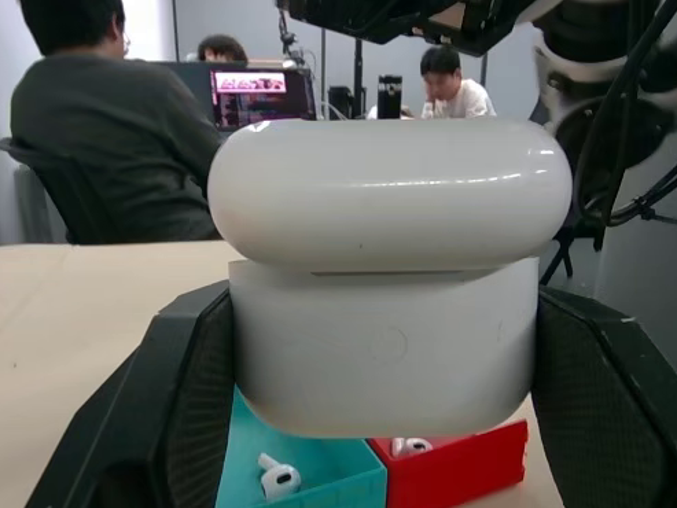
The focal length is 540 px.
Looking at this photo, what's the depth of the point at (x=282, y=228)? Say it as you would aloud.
seventy-five millimetres
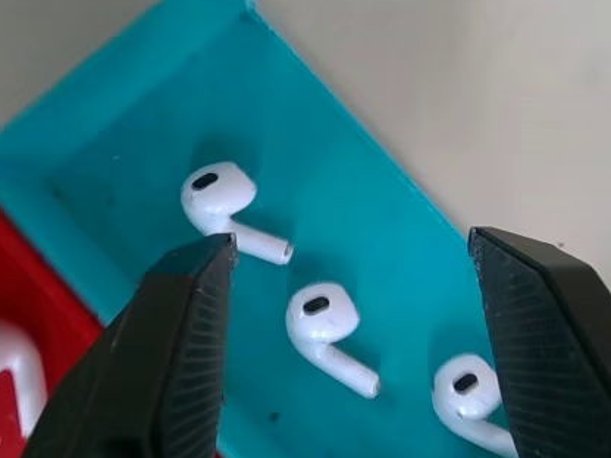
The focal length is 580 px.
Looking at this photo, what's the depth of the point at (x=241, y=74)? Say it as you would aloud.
one hundred sixty-five millimetres
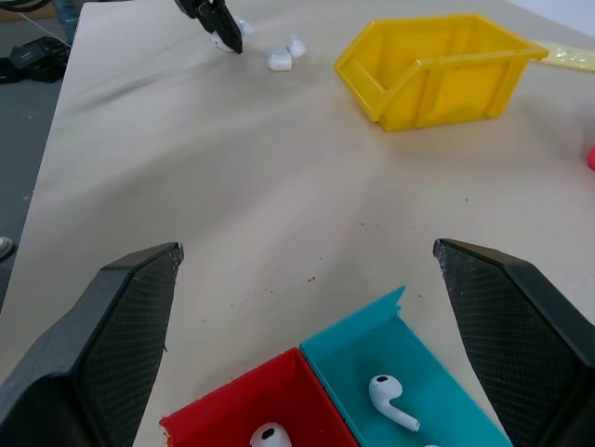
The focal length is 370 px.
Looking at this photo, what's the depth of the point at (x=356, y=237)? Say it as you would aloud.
two hundred eighty-three millimetres
